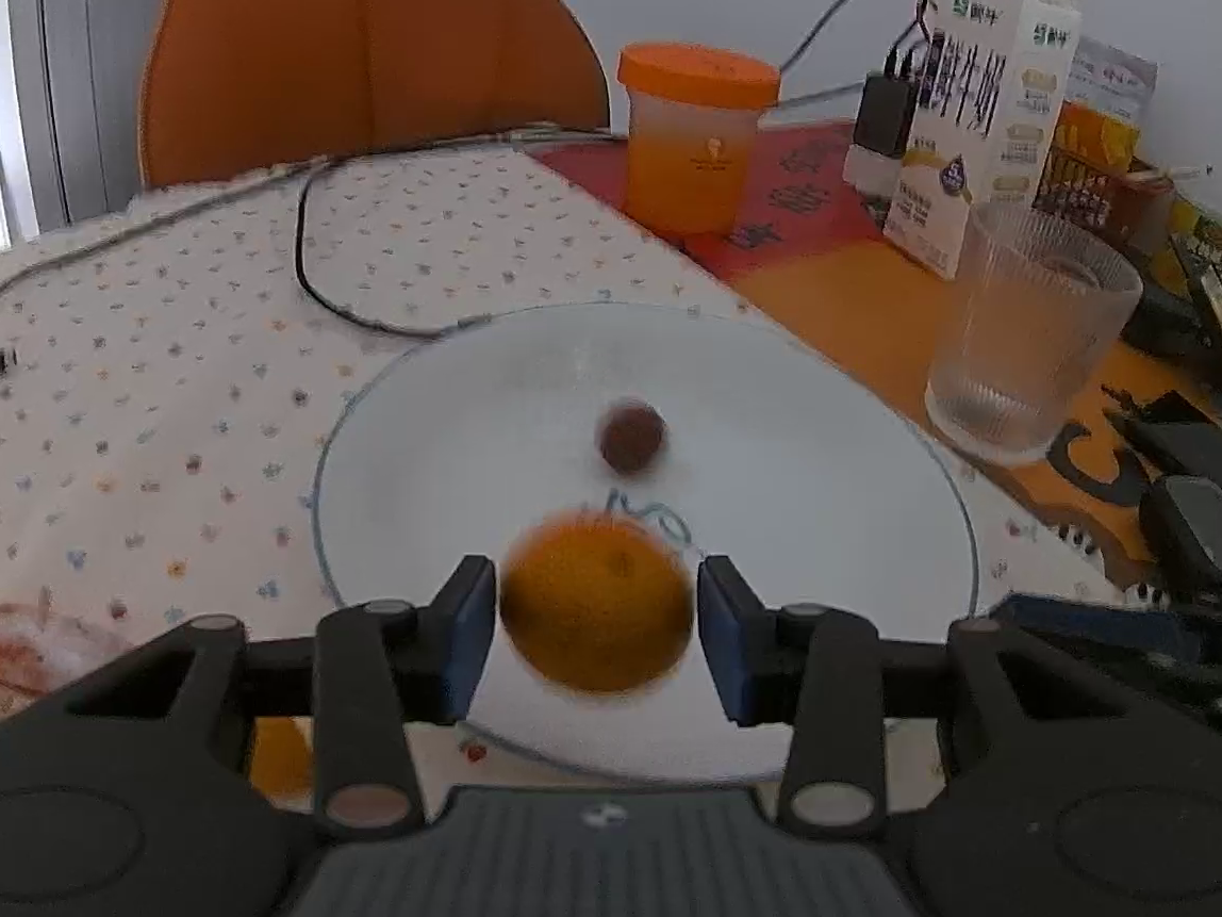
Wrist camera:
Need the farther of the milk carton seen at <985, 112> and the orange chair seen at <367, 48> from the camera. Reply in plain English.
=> Looking at the milk carton seen at <985, 112> and the orange chair seen at <367, 48>, the one further back is the orange chair.
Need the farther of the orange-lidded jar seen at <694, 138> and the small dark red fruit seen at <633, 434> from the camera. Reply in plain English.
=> Looking at the orange-lidded jar seen at <694, 138> and the small dark red fruit seen at <633, 434>, the one further back is the orange-lidded jar.
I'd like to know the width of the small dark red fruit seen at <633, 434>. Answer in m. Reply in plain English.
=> Side to side, the width of the small dark red fruit seen at <633, 434> is about 0.024m.
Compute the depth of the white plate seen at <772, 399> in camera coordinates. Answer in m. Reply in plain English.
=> Relative to the camera, the white plate seen at <772, 399> sits at a depth of 0.302m.
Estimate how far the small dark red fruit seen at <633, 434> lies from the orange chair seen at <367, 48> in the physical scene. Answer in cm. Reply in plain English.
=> The orange chair seen at <367, 48> and the small dark red fruit seen at <633, 434> are 60.7cm apart.
